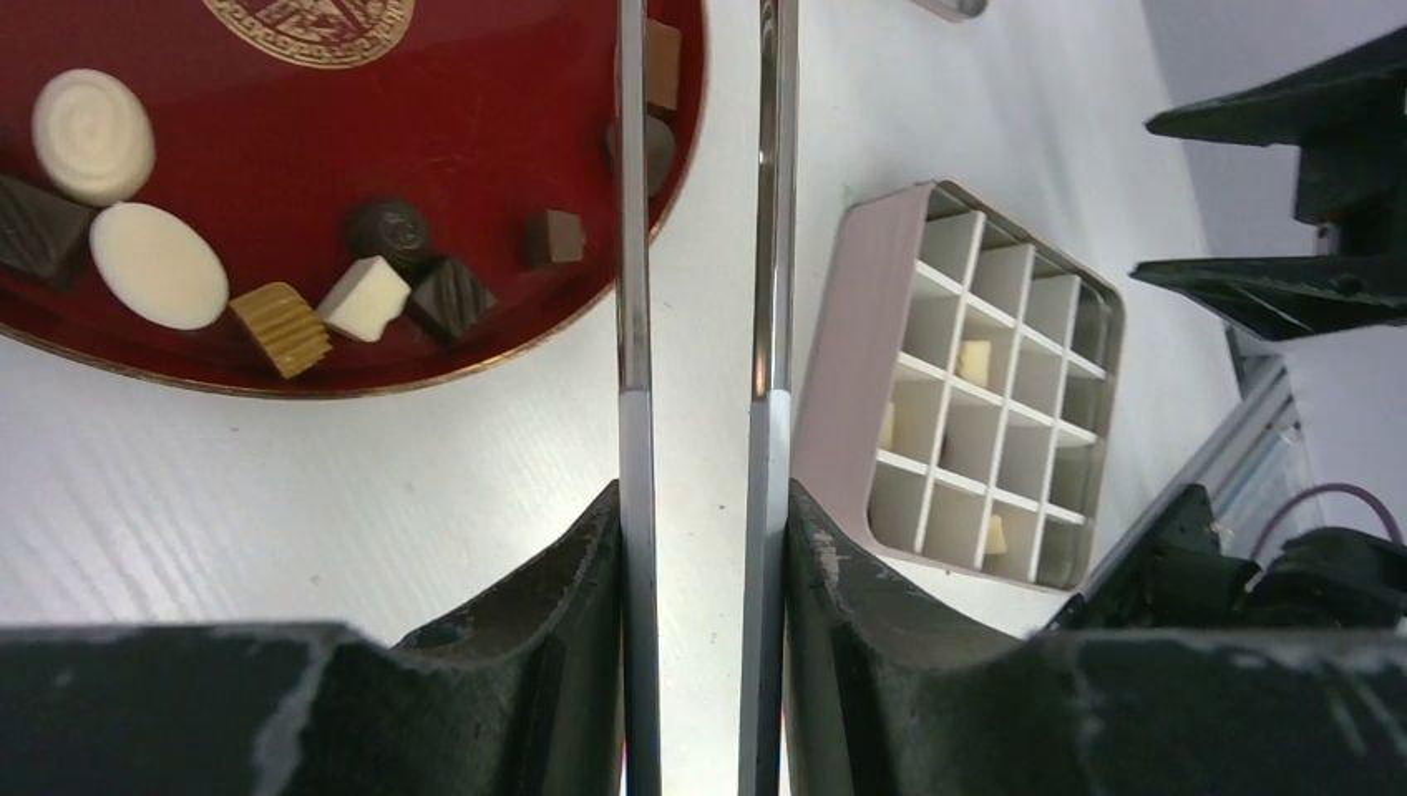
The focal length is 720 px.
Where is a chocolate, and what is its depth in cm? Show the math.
Position in the image: (45, 223)
Edges: (21, 272), (52, 195)
Apparent size = sqrt((52 - 21)^2 + (272 - 195)^2) = 83 px
True size: about 2.3 cm
Depth = focal length * true size / apparent size = 720 * 2.3 / 83 = 20.0 cm
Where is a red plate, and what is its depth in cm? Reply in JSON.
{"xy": [329, 103], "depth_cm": 25.0}
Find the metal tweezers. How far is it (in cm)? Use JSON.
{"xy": [769, 431], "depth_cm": 11.3}
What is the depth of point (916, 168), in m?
0.41
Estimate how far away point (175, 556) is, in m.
0.23
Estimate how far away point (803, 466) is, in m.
0.35
